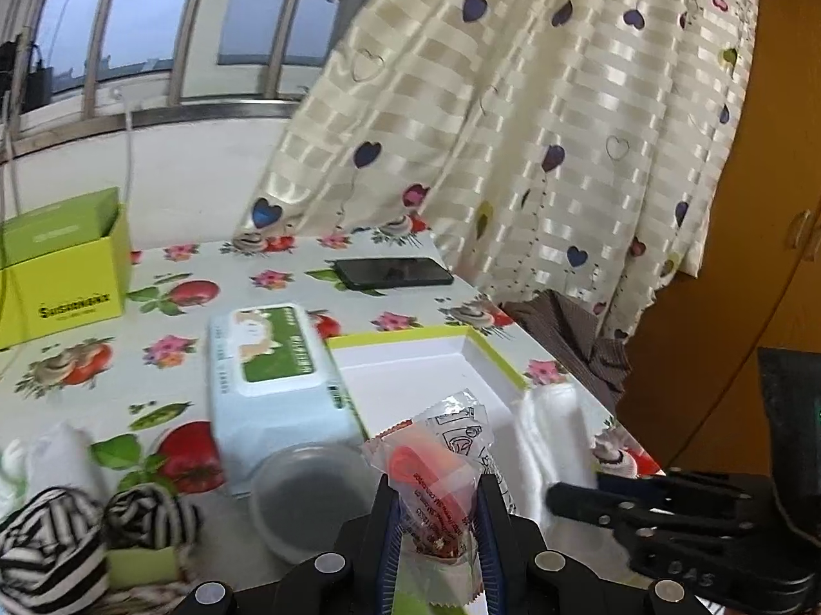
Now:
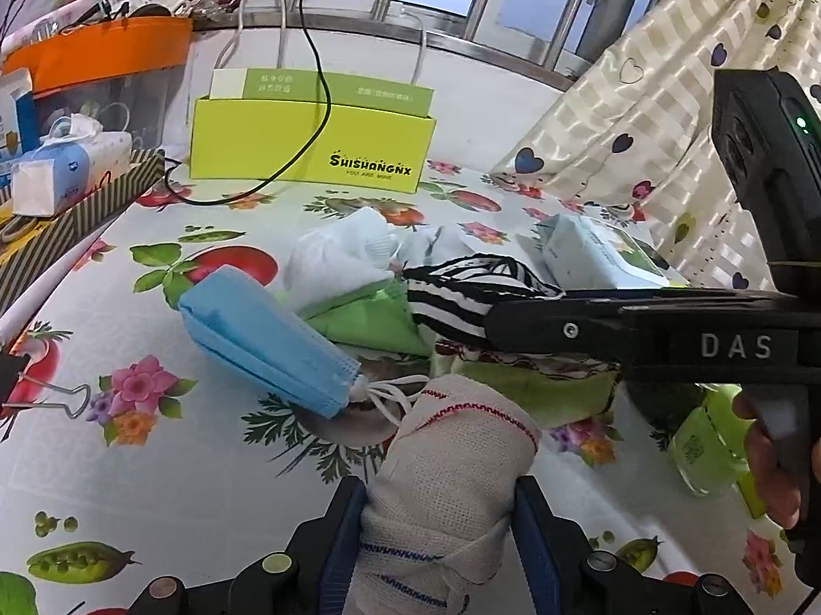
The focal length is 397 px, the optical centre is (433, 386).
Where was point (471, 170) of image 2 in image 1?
[210, 243]
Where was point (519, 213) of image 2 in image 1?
[241, 290]
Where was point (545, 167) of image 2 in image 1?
[286, 213]
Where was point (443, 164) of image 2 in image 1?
[181, 247]
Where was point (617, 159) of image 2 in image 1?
[367, 174]
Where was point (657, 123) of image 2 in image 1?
[404, 115]
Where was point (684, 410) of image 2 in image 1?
hidden
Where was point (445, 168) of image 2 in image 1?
[183, 252]
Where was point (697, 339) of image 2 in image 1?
moved
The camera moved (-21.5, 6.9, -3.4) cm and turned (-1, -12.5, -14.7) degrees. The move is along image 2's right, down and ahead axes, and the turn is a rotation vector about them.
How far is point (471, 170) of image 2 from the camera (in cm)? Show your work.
In image 1: (210, 243)
Lens distortion: too large to triangulate
Estimated depth ~ 58.7 cm
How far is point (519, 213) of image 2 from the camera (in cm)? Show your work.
In image 1: (241, 290)
Lens distortion: too large to triangulate
Estimated depth ~ 49.6 cm
